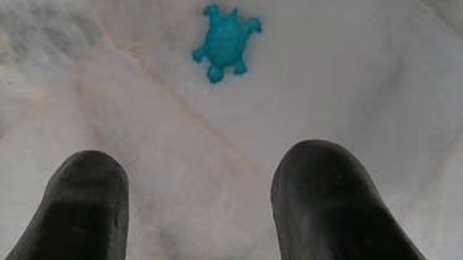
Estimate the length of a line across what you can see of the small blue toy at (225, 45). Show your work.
Actual size ≈ 9.0 cm
Edge pixels: (216, 82), (235, 9)
Size in the image = sqrt((235 - 216)^2 + (82 - 9)^2) = 75 px
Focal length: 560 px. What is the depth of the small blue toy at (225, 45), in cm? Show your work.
Depth = focal length * actual size / size in the image = 560 * 9.0 / 75 = 67.2 cm
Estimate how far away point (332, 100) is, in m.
0.67
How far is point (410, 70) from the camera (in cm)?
67.5
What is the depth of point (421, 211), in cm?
65.8
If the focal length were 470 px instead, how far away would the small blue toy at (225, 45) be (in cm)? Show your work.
Depth = focal length * actual size / size in the image = 470 * 9.0 / 75 = 56.4 cm
